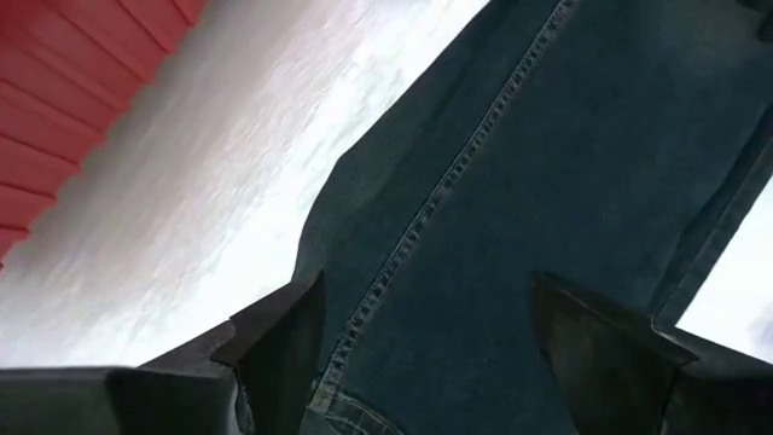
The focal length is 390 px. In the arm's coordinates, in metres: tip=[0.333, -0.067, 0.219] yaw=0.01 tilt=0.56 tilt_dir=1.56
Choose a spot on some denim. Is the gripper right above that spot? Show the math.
Denim: at (562, 157)
Spot straight below the gripper: (401, 300)
Offset right in the image ≈ 0.126 m
Offset up in the image ≈ 0.109 m
Image right, in the arm's axes = (cos(yaw), sin(yaw)) = (cos(0.01), sin(0.01)) = (1.000, 0.010)
Image up, in the arm's axes = (-sin(yaw), cos(yaw)) = (-0.010, 1.000)
Move = offset right × image right + offset up × image up = 0.126 × (1.000, 0.010) + 0.109 × (-0.010, 1.000) = (0.125, 0.110) m
Target = tip + move = (0.333, -0.067) + (0.125, 0.110) = (0.458, 0.043) m
Length of the move = √(0.125² + 0.110²) = 0.167 m
Lined up (within 0.02 m)? 0.167 ≥ 0.02, so no
